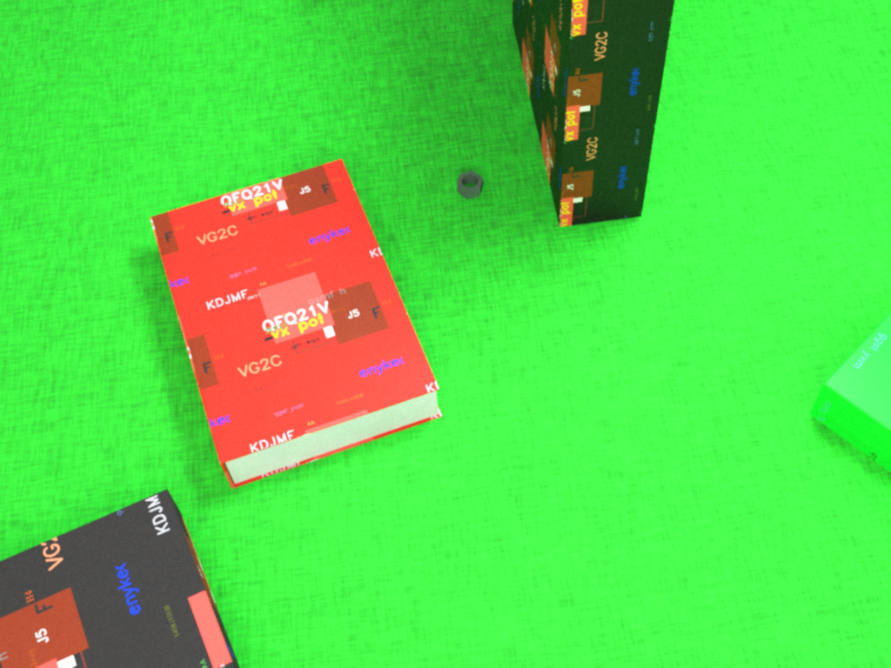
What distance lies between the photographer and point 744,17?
84.4 centimetres

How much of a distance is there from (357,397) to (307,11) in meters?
0.367

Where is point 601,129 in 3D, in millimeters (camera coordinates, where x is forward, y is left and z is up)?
(670, -92, 121)

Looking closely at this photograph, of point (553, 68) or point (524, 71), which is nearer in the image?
point (553, 68)

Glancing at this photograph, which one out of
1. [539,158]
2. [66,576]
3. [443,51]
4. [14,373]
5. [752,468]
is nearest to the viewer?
[66,576]

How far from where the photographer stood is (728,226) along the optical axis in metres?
0.738

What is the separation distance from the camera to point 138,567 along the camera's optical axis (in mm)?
592

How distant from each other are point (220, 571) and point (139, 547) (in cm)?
4.9

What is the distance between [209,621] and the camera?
57.5 cm

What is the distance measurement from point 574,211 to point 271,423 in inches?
9.50

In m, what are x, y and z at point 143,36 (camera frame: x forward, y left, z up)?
(0.863, 0.230, 0.226)

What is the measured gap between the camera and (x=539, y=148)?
30.82 inches

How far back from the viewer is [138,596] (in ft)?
1.915

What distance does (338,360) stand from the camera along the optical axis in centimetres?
65.8

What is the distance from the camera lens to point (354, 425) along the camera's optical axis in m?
0.647

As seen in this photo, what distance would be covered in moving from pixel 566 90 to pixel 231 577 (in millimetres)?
330

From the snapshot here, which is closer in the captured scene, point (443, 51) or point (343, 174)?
point (343, 174)
